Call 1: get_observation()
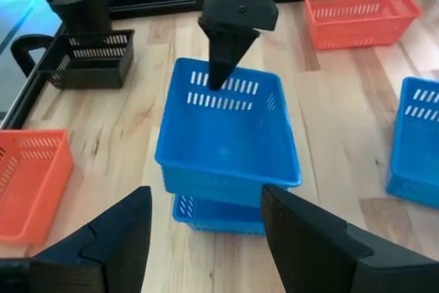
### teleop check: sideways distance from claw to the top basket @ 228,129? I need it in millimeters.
46 right

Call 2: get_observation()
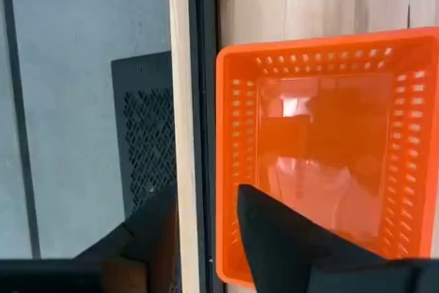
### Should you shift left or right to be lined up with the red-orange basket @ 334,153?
right

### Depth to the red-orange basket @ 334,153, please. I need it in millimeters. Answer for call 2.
215

